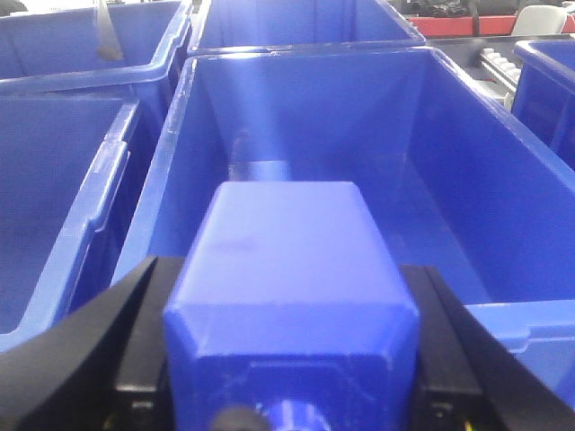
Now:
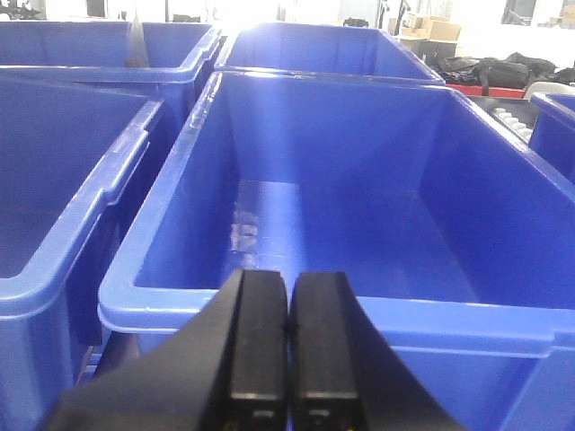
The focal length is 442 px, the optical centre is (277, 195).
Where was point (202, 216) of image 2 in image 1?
[193, 218]
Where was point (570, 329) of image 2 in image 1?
[546, 321]
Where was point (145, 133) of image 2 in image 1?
[124, 144]
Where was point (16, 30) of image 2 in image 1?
out of view
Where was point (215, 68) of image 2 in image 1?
[188, 53]
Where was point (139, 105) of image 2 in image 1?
[115, 110]
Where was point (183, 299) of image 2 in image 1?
hidden
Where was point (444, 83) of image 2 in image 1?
[425, 39]
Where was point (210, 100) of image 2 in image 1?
[186, 95]
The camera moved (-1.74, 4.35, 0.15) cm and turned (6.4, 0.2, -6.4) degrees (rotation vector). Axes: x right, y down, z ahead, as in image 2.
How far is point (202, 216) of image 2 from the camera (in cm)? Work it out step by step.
Same point in image 1: (193, 218)
Lens distortion: small
Without the rotation = (193, 218) rotated by (-6.4, -0.2, 6.4) degrees = (186, 258)
Disparity in y = 258 − 216 = 42 px
Pixels from centre = 258 − 195 = 63 px
Depth = (focal length × move down − pixels from centre × move ahead) ÷ disparity = (442 × 4.35 − 63 × 0.15) ÷ 42 = (1922.7 − 9.45) ÷ 42 = 1913.25 ÷ 42 = 45.6 cm
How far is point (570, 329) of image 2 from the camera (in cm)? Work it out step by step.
Same point in image 1: (546, 321)
Lens distortion: small
Without the rotation = (546, 321) rotated by (-6.4, -0.2, 6.4) degrees = (536, 407)
Disparity in y = 407 − 329 = 78 px
Pixels from centre = 407 − 195 = 212 px
Depth = (focal length × move down − pixels from centre × move ahead) ÷ disparity = (442 × 4.35 − 212 × 0.15) ÷ 78 = (1922.7 − 31.8) ÷ 78 = 1890.9 ÷ 78 = 24.2 cm
